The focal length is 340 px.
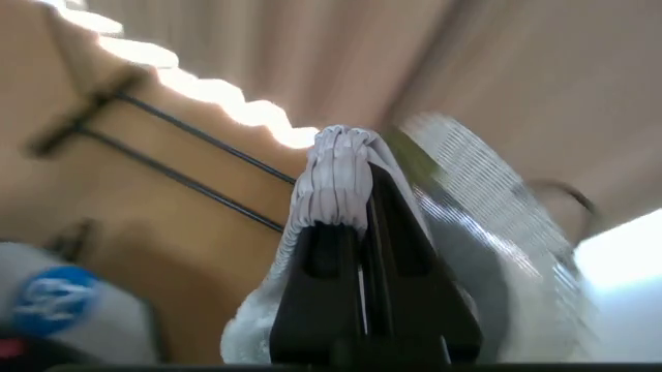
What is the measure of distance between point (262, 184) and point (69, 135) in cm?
49.1

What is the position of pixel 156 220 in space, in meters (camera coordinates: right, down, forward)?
(-0.412, 0.082, 0.796)

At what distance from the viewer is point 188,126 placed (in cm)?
94.3

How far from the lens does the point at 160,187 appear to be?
2.751ft

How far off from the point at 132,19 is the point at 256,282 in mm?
811

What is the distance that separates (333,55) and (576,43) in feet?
1.718

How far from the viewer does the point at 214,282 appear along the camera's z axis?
0.767 m

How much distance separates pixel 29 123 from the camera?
0.815 m

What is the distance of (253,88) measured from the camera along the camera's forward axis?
101.0cm

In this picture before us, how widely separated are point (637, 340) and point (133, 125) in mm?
1309

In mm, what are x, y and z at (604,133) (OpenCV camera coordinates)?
(607, -116, 733)

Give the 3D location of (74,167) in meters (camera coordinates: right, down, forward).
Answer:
(-0.614, -0.045, 0.799)

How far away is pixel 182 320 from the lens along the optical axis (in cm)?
70.9

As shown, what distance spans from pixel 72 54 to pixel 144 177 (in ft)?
1.470

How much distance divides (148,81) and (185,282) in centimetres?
61.1

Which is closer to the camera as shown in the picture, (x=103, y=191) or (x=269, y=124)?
(x=103, y=191)

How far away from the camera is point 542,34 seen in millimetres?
677

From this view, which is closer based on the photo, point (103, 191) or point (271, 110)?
point (103, 191)

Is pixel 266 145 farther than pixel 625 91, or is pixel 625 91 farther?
pixel 266 145

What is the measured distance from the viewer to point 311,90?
97.1cm

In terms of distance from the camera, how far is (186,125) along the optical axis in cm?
94.3
